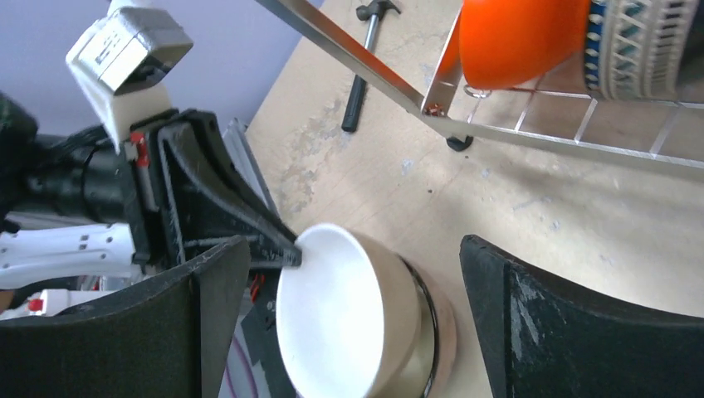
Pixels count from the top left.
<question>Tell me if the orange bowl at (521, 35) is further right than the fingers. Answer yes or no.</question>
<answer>yes</answer>
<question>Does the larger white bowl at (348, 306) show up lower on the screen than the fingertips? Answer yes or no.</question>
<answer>yes</answer>
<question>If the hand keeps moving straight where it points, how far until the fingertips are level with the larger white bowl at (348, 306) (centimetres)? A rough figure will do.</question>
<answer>3 cm</answer>
